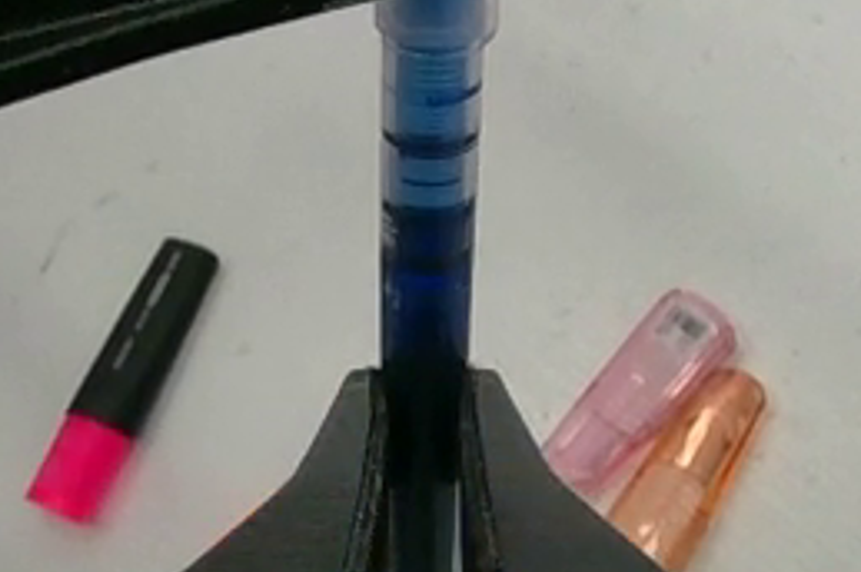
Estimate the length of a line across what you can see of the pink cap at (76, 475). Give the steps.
Actual size ≈ 3.3 cm
Endpoints: (56, 513), (105, 422)
Apparent size = √((105 - 56)² + (513 - 422)²) = 103 px
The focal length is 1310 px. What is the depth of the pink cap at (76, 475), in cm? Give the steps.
Depth = focal length × actual size / apparent size = 1310 × 3.3 / 103 = 42.0 cm
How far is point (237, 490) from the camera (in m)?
0.433
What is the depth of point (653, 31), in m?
0.471
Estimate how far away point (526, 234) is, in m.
0.447
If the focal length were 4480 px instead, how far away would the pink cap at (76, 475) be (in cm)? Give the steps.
Depth = focal length × actual size / apparent size = 4480 × 3.3 / 103 = 143.5 cm
